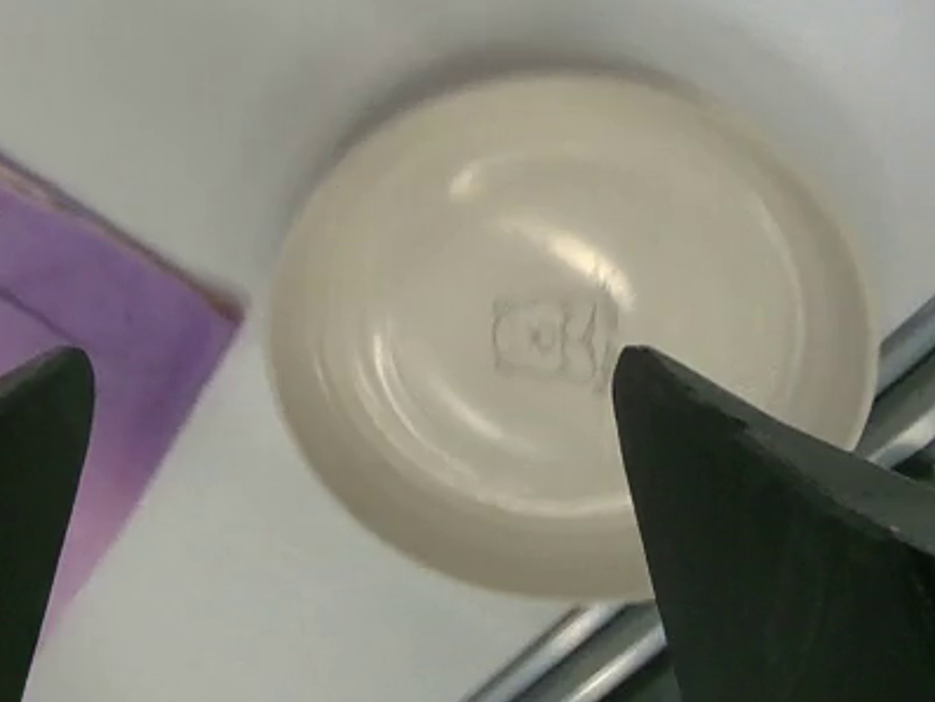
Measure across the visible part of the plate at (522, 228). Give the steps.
Real span: about 19.9 cm
Opposite edges: (337, 494), (783, 161)
Span in the image = sqrt((783 - 337)^2 + (494 - 161)^2) = 557 px
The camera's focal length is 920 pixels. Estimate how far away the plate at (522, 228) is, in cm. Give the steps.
Distance = focal length * real span / span in the image = 920 * 19.9 / 557 = 32.9 cm
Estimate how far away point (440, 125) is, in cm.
30.6
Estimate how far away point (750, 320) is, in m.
0.31
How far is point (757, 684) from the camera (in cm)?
9.5
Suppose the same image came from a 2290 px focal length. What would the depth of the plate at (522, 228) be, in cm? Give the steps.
Distance = focal length * real span / span in the image = 2290 * 19.9 / 557 = 81.8 cm
